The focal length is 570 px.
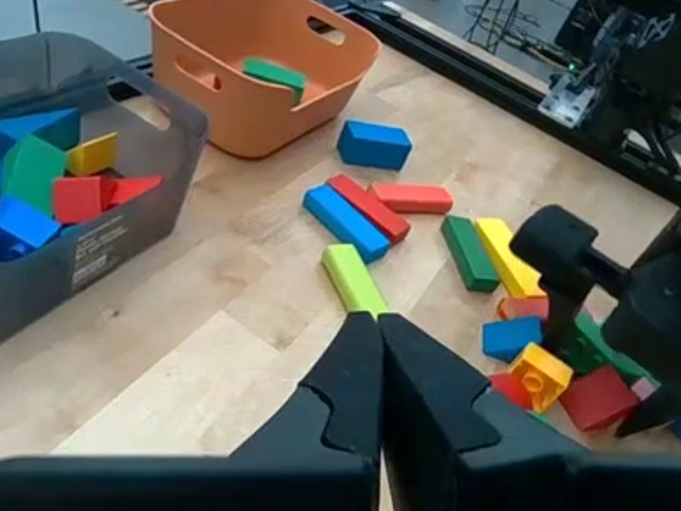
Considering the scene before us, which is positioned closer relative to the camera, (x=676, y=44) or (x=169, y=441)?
(x=169, y=441)

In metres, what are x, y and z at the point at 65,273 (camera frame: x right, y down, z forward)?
(-0.149, 0.010, 0.302)

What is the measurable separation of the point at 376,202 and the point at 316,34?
0.714 feet

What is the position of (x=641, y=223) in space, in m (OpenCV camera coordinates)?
(0.326, -0.034, 0.628)

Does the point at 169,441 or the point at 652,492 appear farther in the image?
the point at 169,441

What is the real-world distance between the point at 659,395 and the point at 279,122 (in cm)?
32.5

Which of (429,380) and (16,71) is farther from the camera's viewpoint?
(16,71)

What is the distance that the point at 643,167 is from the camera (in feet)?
2.290

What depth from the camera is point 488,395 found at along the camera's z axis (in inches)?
2.87

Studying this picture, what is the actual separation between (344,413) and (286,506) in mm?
33

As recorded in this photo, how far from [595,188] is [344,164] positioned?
316 mm

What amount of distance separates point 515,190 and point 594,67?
0.311 meters

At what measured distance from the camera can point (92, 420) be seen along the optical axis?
277 millimetres

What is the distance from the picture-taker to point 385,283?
1.385 feet

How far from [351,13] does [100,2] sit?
2.026m

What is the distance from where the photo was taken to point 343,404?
0.069 meters

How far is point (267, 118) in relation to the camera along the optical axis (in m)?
0.441

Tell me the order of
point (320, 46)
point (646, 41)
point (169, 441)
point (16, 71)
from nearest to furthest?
point (169, 441) < point (16, 71) < point (320, 46) < point (646, 41)

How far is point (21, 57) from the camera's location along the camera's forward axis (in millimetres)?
359

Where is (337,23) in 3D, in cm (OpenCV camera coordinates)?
(-0.3, -23.1, 56.4)

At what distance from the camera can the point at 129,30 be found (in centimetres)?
225.1

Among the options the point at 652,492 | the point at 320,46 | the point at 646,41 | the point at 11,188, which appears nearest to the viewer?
the point at 652,492

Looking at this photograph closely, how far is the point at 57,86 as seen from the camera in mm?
385
